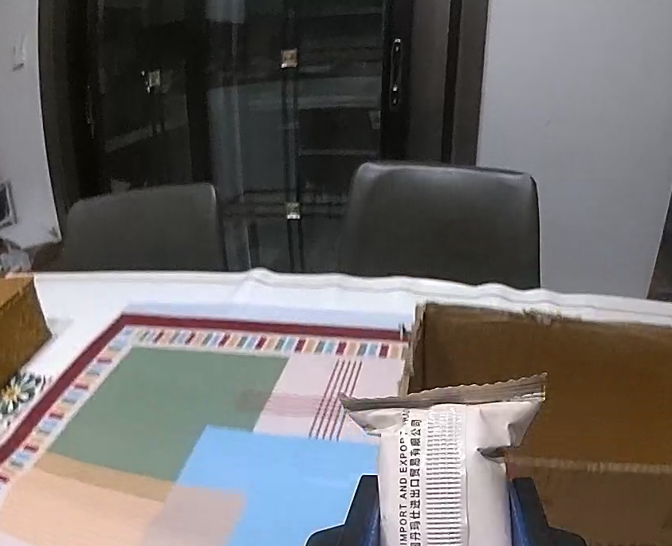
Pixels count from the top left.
extra camera distance the point at <88, 160> compared to the point at <180, 198> (meters)	0.93
less depth (the point at <562, 170> vs the point at <276, 362>)	point at <276, 362>
direct distance the point at <180, 198>–the point at <562, 170> (meters)	1.00
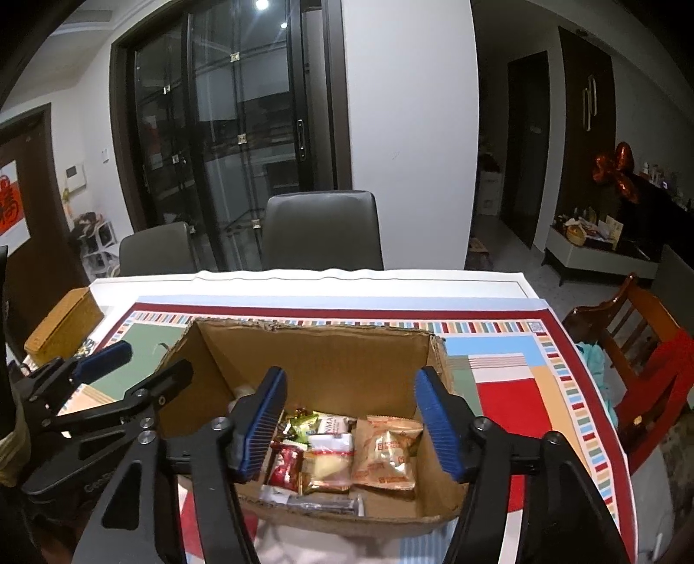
extra camera distance the point at <491, 89> compared to the point at <171, 284> (meters)	1.67
less depth (the point at <517, 132> vs the point at <174, 365>)	point at <174, 365>
direct distance the point at <171, 284>–the point at <491, 89> (meters)	3.87
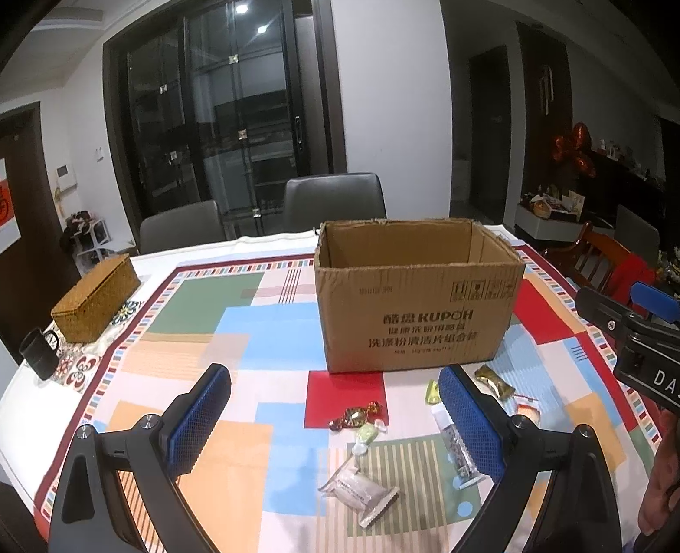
extra camera distance the point at <267, 82> compared to the point at <346, 304> (meters)	0.91
less depth (the point at <499, 136> vs the point at <529, 129>)	point at <529, 129>
direct distance the point at <478, 115>–the point at <267, 82> (meters)	2.76
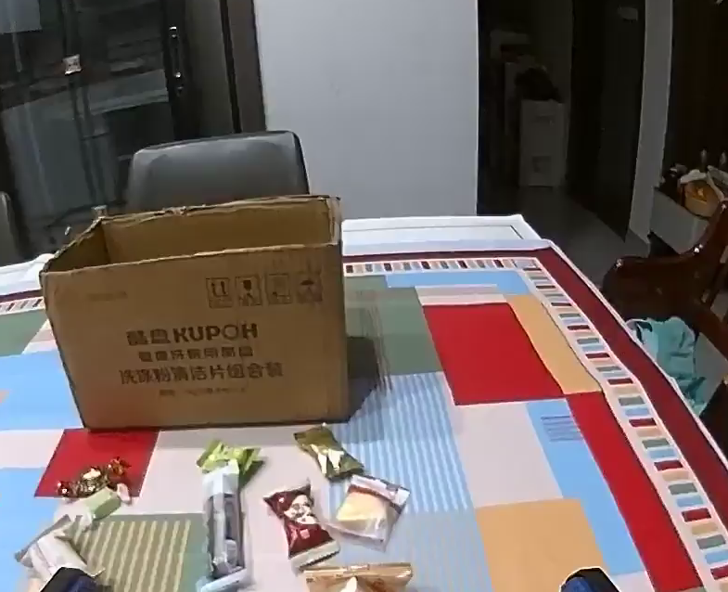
extra camera distance the point at <2, 394> compared to the point at <592, 469> (meters)	0.12
less depth (the point at <355, 5> vs the point at <644, 179>)	point at <355, 5>
direct distance the point at <592, 469>–the point at <355, 5> (meters)	1.38
